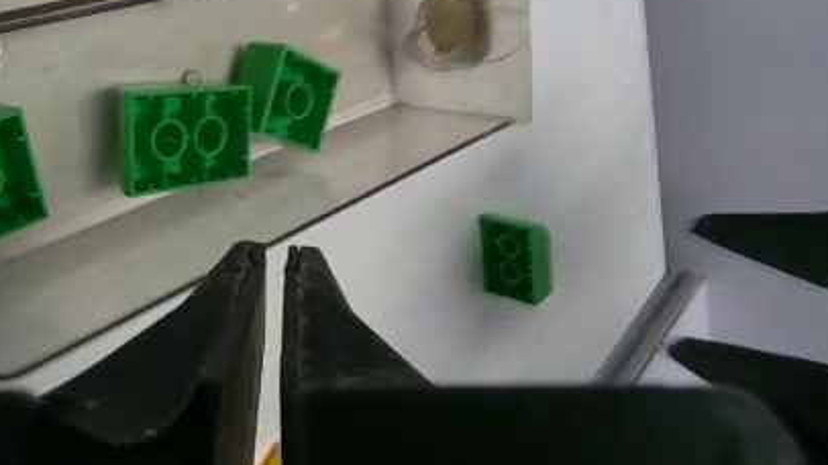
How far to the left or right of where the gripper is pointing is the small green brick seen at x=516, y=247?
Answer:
About 11.6 cm to the right.
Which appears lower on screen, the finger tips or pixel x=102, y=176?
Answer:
The finger tips are lower in the picture.
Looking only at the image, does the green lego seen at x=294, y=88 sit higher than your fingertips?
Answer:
Yes.
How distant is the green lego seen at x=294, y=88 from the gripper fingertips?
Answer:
Approximately 14.8 cm.
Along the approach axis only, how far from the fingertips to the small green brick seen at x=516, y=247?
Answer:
15.5 cm or so.
